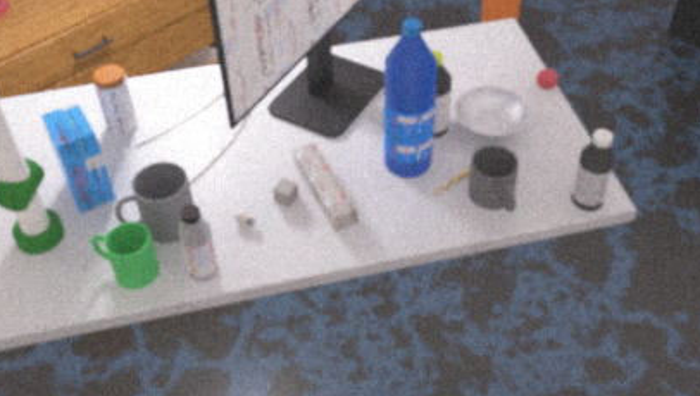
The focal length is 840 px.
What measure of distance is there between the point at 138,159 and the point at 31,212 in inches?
9.82

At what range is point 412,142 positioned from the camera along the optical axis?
4.759 feet

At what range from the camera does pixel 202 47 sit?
2522mm

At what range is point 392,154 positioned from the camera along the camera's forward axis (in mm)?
1489

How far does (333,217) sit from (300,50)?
0.31 metres

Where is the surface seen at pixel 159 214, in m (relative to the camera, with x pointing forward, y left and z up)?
(1.376, 0.308, -0.025)

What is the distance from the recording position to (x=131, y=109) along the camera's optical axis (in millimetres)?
1589

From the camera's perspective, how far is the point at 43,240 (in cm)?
140.2

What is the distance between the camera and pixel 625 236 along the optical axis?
8.314ft

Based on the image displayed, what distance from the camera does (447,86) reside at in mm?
1502

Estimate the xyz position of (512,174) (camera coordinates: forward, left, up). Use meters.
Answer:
(1.411, -0.273, 0.040)

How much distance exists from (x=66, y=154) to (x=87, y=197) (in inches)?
4.31

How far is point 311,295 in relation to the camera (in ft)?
7.95

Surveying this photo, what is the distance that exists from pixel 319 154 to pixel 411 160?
0.541ft
